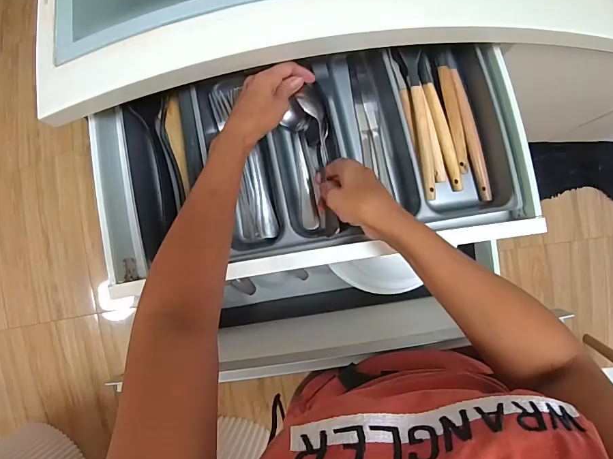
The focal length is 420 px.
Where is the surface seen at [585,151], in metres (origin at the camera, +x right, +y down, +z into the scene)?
(0.959, -0.312, 1.199)

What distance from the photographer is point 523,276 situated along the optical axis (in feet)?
4.052

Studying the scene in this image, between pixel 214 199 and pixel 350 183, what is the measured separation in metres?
0.133

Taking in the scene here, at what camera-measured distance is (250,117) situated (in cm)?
43.7

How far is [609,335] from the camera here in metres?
1.177

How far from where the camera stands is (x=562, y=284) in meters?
1.215

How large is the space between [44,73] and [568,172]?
1442 mm

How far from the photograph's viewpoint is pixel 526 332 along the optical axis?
0.305 metres

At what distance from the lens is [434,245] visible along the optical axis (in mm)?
367

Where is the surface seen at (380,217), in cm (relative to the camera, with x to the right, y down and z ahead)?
(6.9, -1.2, 39.0)

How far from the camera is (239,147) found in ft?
1.407

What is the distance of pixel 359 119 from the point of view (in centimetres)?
55.9

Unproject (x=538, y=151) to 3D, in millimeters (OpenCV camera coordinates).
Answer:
(755, -283, 1206)

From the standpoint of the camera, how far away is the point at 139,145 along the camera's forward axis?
0.521 metres
